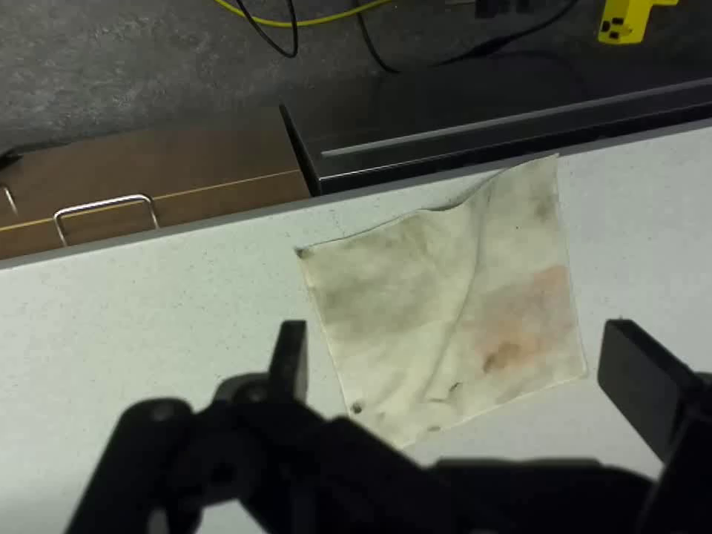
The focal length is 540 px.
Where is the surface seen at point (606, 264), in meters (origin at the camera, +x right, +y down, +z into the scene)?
(0.274, -0.003, 0.602)

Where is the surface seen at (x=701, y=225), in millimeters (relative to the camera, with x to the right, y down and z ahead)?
(374, -45, 598)

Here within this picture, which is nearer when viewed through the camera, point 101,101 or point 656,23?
point 101,101

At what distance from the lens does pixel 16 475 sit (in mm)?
597

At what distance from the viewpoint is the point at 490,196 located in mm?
544

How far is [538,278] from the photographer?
0.594 meters

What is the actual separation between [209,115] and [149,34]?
0.717ft

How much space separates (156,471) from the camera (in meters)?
0.091

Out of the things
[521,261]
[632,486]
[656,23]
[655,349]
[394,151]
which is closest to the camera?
[632,486]

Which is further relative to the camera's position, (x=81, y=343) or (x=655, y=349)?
(x=81, y=343)

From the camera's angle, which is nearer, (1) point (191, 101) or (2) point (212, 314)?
(2) point (212, 314)

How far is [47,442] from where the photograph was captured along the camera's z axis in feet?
1.922

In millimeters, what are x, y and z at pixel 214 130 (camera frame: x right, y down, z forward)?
(-284, -274, 1089)

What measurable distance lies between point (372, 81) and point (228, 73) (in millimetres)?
353

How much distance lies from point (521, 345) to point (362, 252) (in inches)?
8.91

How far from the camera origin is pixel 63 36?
1.220 m

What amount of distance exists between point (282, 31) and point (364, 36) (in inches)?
7.83

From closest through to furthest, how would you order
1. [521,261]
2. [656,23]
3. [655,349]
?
[655,349], [521,261], [656,23]

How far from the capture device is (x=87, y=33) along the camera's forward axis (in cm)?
122.5

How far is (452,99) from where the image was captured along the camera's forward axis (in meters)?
0.882

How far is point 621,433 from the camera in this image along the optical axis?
2.369ft

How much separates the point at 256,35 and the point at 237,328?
95.7 centimetres

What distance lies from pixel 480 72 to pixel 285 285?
30.40 inches
